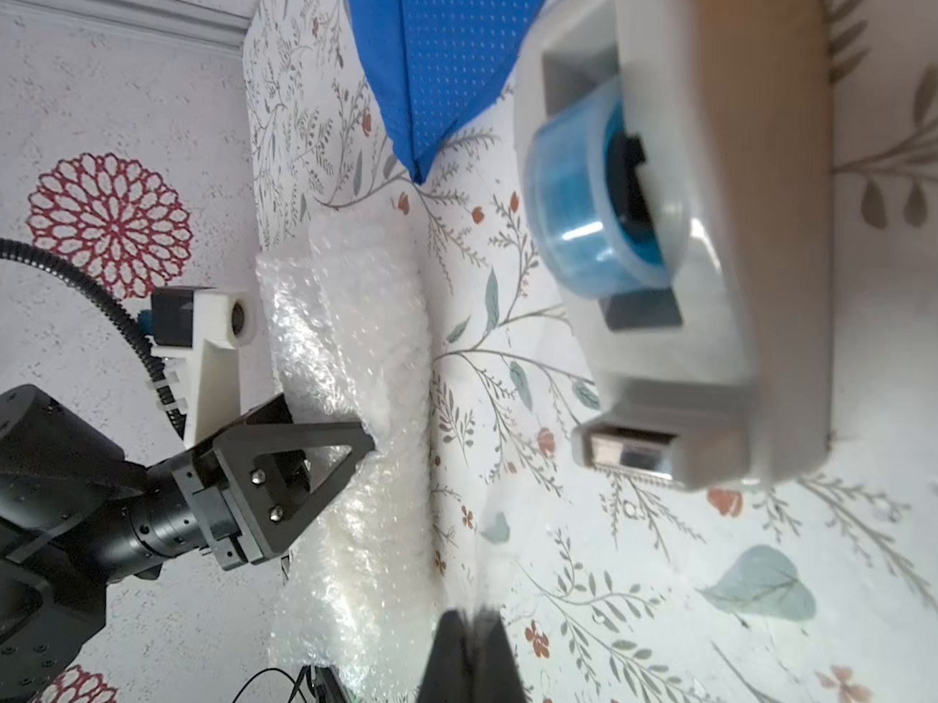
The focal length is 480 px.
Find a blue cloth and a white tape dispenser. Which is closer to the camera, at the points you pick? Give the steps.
Blue cloth: at (445, 8), depth ≈ 19.2 cm
White tape dispenser: at (670, 88), depth ≈ 9.2 cm
Compare the depths: 9.2 < 19.2
Answer: white tape dispenser
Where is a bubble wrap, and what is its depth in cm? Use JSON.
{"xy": [340, 289], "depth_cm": 21.3}
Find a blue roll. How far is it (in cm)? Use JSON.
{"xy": [599, 261], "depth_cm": 10.4}
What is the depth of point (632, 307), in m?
0.12
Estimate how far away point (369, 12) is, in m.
0.21
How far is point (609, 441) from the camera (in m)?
0.12
